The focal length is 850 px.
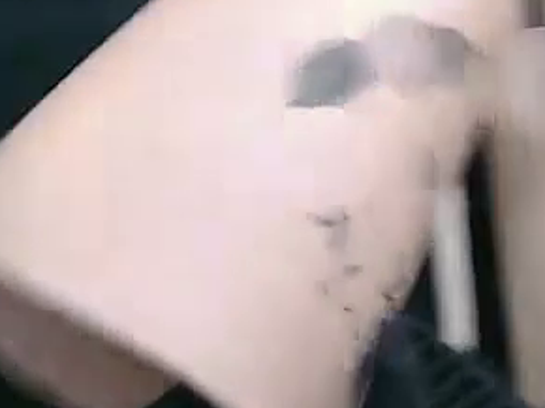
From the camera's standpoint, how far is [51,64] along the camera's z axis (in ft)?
0.604

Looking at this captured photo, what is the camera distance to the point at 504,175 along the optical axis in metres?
0.178

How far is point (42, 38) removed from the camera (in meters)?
0.185

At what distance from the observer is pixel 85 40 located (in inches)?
7.31

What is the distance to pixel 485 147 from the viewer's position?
0.181 meters

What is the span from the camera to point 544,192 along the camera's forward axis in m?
0.174

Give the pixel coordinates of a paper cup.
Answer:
[186, 156]
